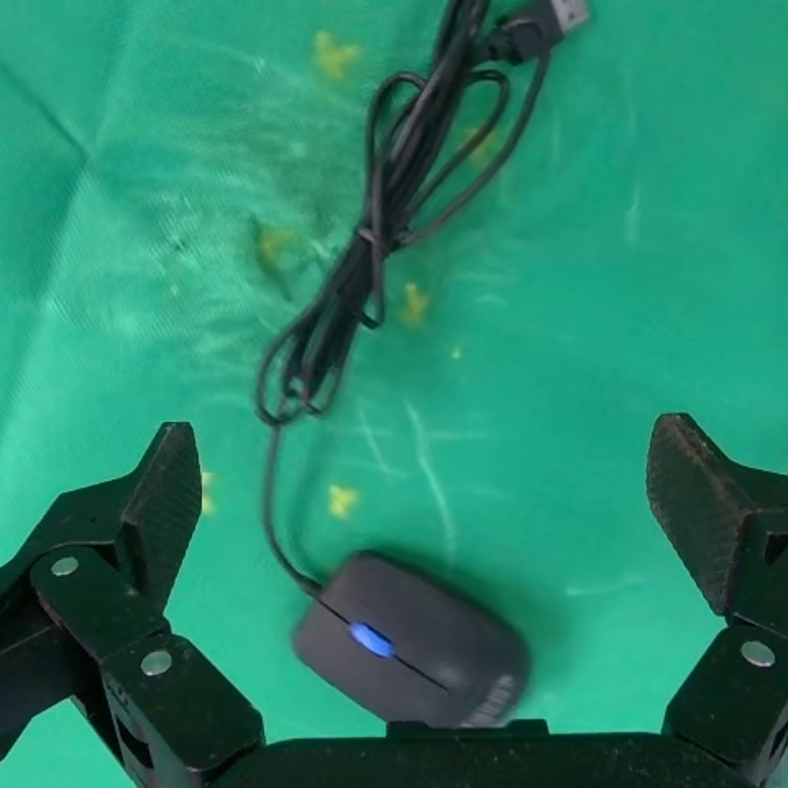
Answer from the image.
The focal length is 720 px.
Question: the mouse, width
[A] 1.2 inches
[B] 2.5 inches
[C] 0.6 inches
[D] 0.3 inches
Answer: [B]

